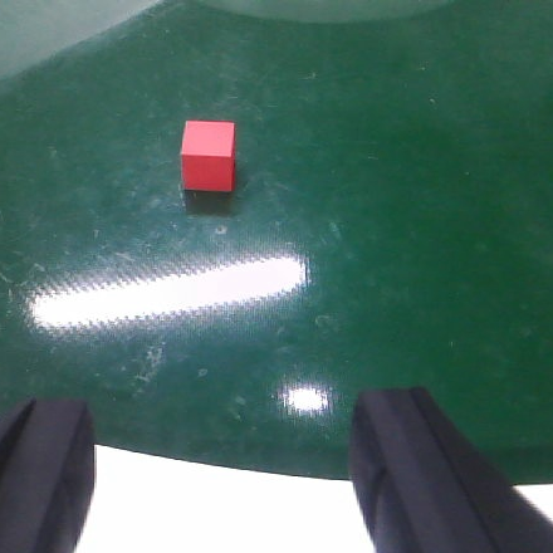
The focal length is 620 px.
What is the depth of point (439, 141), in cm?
46.8
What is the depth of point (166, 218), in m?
0.43
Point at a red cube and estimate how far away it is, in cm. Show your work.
Pixel: (208, 153)
Opposite edges: (208, 121), (208, 191)
Size in the image = 191 - 121 = 70 px
Actual size ~ 4.9 cm
Depth = focal length * actual size / size in the image = 620 * 4.9 / 70 = 43.4 cm
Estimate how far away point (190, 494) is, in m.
0.27
